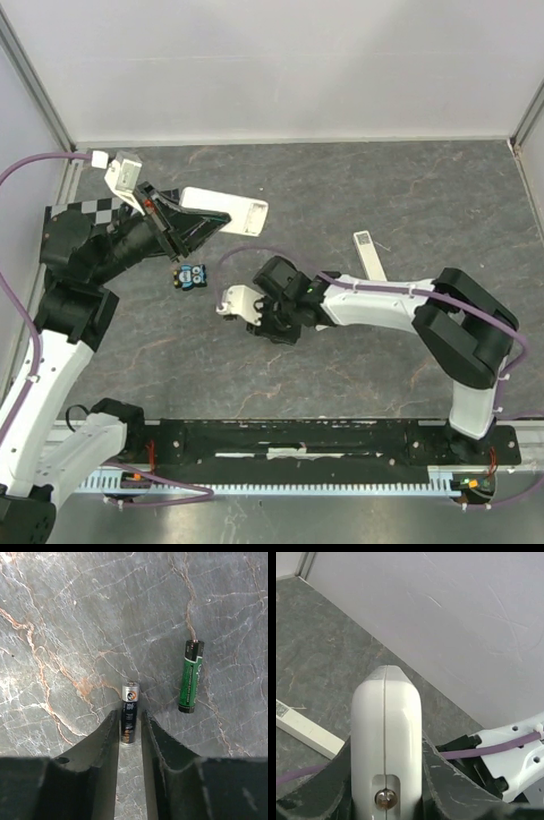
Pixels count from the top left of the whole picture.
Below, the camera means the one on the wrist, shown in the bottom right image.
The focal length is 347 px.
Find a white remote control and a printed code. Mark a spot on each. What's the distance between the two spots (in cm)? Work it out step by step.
White remote control: pixel (386, 714), depth ≈ 8.1 cm
Printed code: pixel (278, 708), depth ≈ 58.4 cm
Difference in the image plane ≈ 19.4 cm
Depth difference = 58.4 - 8.1 = 50.3 cm
Distance = √(difference in the image plane² + depth difference²) = √(19.4² + 50.3²) = 53.9 cm
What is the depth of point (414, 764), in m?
0.083
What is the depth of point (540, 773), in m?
0.312
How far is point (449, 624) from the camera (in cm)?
85.5
